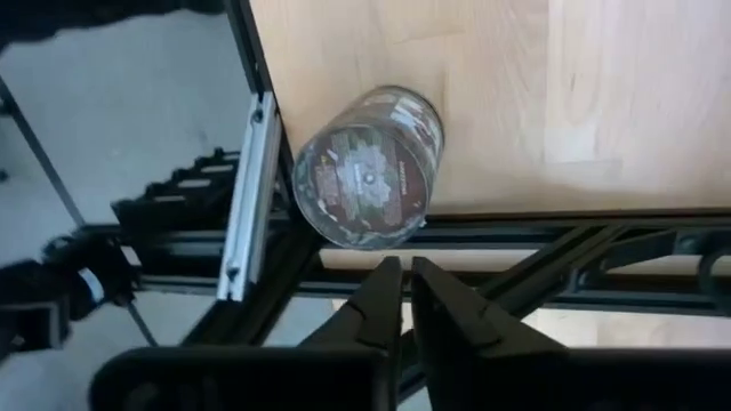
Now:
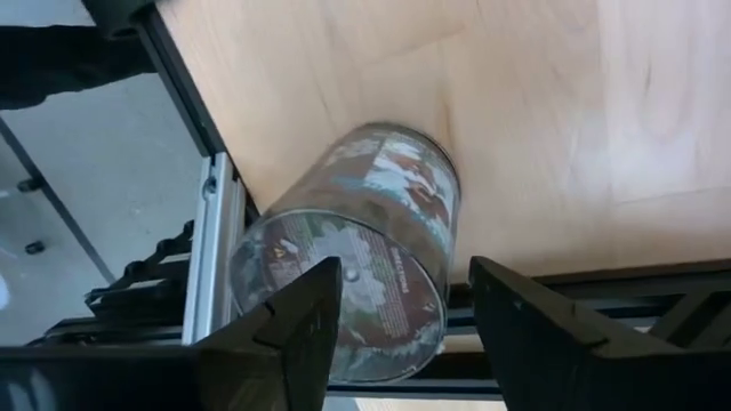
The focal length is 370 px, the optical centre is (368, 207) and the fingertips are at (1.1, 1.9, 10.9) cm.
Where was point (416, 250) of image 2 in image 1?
[419, 159]
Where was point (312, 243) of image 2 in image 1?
[348, 154]
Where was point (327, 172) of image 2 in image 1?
[364, 109]
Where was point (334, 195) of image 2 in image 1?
[373, 120]
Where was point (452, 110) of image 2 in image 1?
[447, 85]
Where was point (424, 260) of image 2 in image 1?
[422, 167]
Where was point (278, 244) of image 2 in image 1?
[324, 153]
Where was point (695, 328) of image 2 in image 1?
[573, 243]
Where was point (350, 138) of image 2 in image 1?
[375, 93]
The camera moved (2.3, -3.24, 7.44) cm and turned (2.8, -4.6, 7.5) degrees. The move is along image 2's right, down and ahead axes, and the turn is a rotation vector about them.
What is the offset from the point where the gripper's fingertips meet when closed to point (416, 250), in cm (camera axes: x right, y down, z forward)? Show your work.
Match in image 1: (419, 159)
Lens distortion: small
With the camera's turn undone = (419, 159) rotated by (-2.8, 4.6, -7.5) degrees = (444, 168)
Parallax in y = 168 − 250 = -82 px
Pixels from centre = 168 − 207 = -39 px
Depth = (focal length × move down − pixels from centre × move ahead) ÷ parallax = (370 × (-3.24) − (-39) × 7.44) ÷ (-82) = (-1198.8 − (-290.16)) ÷ (-82) = -908.64 ÷ (-82) = 11.1 cm
Right of the camera = (x − centre x) × depth ÷ focal length = (416 − 368) × 11.1 ÷ 370 = 1.4 cm
Down from the camera = (y − centre y) × depth ÷ focal length = (250 − 207) × 11.1 ÷ 370 = 1.3 cm
From the fingertips = (right, down, depth) − fingertips = (1.4, 1.3, 11.1) − (1.1, 1.9, 10.9) = (0.3, -0.6, 0.2) cm
Is that point where the fingertips would close? yes
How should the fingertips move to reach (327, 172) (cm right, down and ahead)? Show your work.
Match in image 1: (364, 109)
Lens distortion: small
With the camera's turn undone = (364, 109) rotated by (-2.8, 4.6, -7.5) degrees = (382, 127)
Parallax in x = 382 − 327 = 55 px
Pixels from centre = 382 − 368 = 14 px
Depth = (focal length × move right − pixels from centre × move ahead) ÷ parallax = (370 × 2.3 − 14 × 7.44) ÷ 55 = (851 − 104.16) ÷ 55 = 746.84 ÷ 55 = 13.6 cm
Right of the camera = (x − centre x) × depth ÷ focal length = (327 − 368) × 13.6 ÷ 370 = -1.5 cm
Down from the camera = (y − centre y) × depth ÷ focal length = (172 − 207) × 13.6 ÷ 370 = -1.3 cm
From the fingertips = (right, down, depth) − fingertips = (-1.5, -1.3, 13.6) − (1.1, 1.9, 10.9) = (-2.6, -3.2, 2.7) cm
Is that point where the fingertips would close? no
